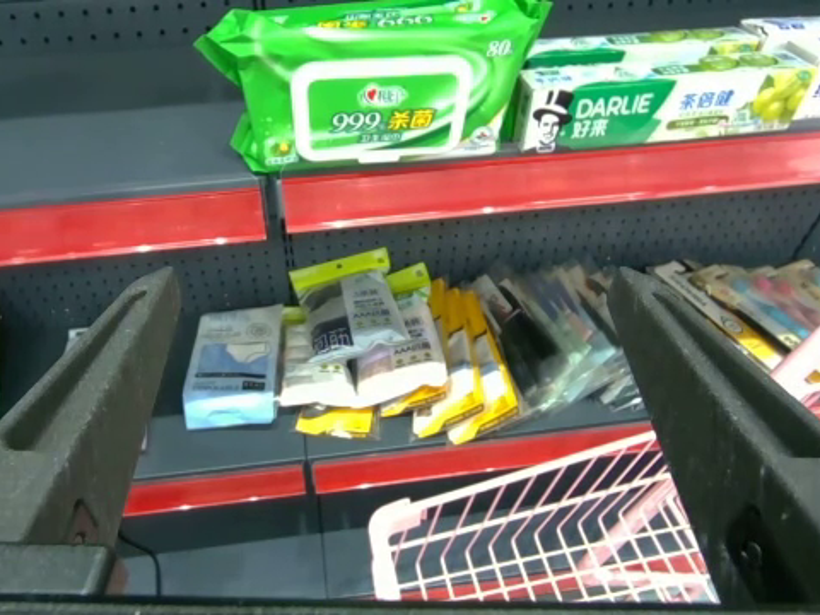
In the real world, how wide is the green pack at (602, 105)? 5.8 centimetres.
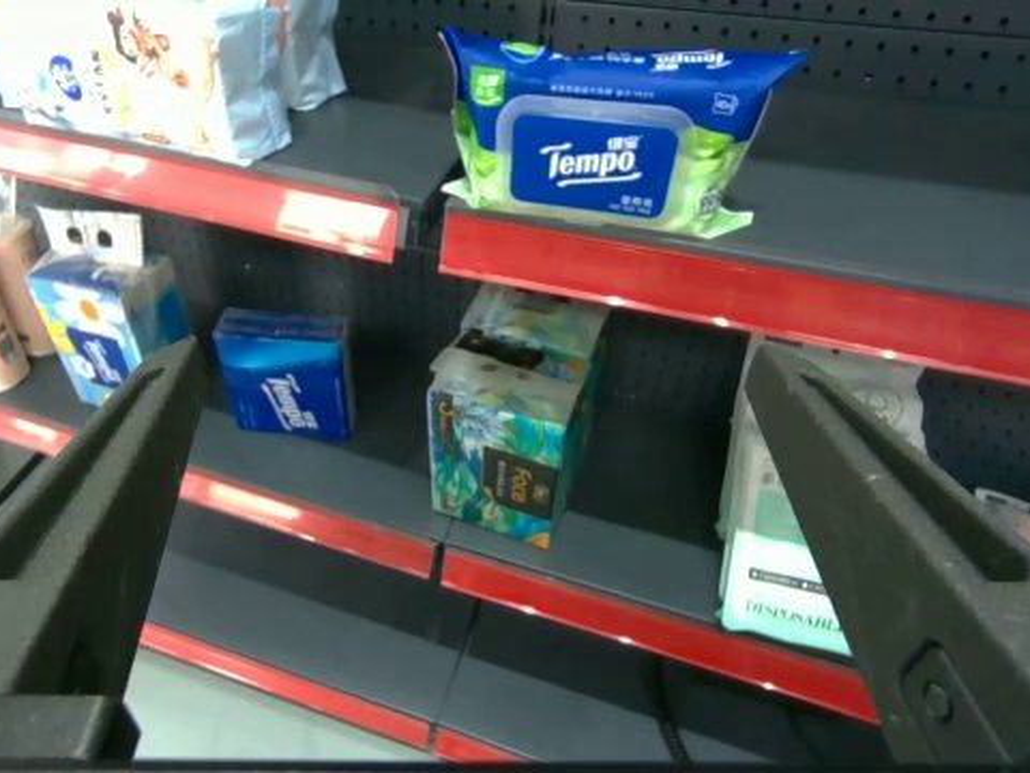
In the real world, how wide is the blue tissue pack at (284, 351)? 14.8 centimetres.
